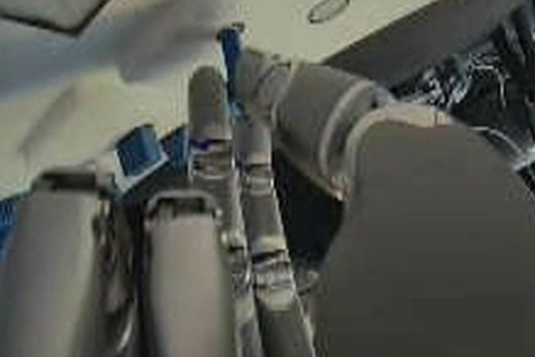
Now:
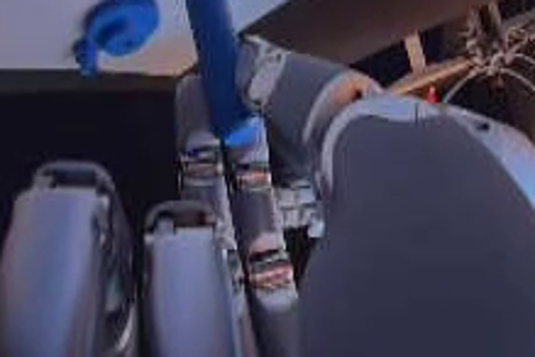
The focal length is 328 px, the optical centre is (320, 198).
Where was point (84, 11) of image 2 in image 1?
out of view
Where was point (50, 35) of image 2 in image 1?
out of view
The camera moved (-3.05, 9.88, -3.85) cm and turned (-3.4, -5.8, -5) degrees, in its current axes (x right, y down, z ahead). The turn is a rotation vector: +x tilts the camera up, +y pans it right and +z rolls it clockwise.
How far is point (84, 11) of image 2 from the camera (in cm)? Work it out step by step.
Match in image 1: out of view, so can't triangulate
Depth ≈ 18.8 cm
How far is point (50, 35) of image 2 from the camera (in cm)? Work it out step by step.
Match in image 1: out of view, so can't triangulate
Depth ≈ 18.8 cm
